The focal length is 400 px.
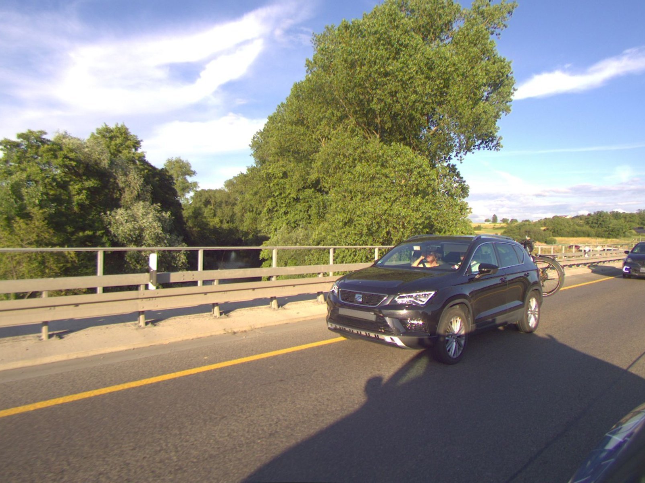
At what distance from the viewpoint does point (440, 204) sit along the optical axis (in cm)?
2959

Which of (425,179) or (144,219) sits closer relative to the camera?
(425,179)

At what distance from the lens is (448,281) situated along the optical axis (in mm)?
4962

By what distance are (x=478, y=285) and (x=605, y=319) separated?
14.2 ft

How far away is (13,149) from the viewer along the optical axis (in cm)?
3790

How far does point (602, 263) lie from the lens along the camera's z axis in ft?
80.8

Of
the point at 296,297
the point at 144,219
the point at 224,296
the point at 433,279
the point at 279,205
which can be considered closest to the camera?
the point at 433,279

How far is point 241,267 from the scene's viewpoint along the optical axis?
7629 mm

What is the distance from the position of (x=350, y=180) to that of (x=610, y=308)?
25.5 meters

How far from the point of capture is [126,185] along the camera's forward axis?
44055 millimetres

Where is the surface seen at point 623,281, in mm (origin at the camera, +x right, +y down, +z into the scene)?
(10975, 1424, 15377)

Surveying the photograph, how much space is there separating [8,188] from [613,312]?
40.2 meters

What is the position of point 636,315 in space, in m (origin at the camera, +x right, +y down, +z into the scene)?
(6.30, 1.44, 8.49)

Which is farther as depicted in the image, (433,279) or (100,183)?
(100,183)

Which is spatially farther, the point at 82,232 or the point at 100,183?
the point at 100,183

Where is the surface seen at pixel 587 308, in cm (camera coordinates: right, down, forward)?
(583, 143, 922)

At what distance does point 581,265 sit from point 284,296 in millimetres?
19941

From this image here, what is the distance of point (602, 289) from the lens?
1281cm

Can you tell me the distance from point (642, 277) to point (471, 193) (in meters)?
19.9

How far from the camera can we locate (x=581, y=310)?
29.5 feet

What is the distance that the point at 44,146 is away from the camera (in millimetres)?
35515

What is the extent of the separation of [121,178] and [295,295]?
39.4 m

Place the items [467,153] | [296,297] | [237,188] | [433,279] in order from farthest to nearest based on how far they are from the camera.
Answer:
1. [237,188]
2. [467,153]
3. [296,297]
4. [433,279]
